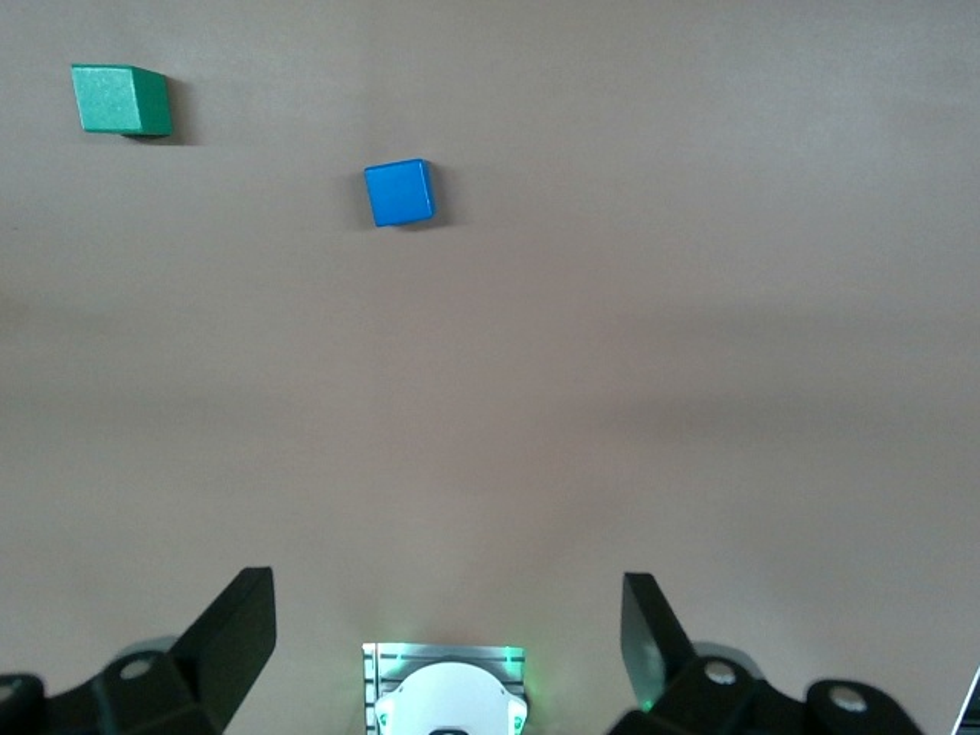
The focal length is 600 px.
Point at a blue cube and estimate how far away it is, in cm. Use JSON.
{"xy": [400, 195], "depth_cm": 50.2}
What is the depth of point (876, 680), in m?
0.739
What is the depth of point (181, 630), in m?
0.700
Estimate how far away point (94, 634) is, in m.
0.701
